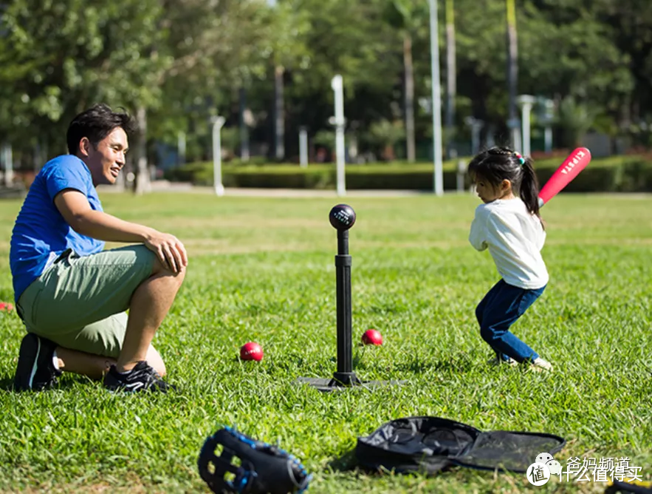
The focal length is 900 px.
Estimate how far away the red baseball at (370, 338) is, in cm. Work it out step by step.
Opposite edges: (361, 338), (382, 338)
True span ≈ 13.7 cm
Apparent span = 382 - 361 = 21 px
Depth = focal length · true span / apparent span = 900 · 13.7 / 21 = 587.1 cm
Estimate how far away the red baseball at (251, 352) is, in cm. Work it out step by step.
Opposite edges: (239, 351), (263, 351)
True span ≈ 13.7 cm
Apparent span = 263 - 239 = 24 px
Depth = focal length · true span / apparent span = 900 · 13.7 / 24 = 513.8 cm
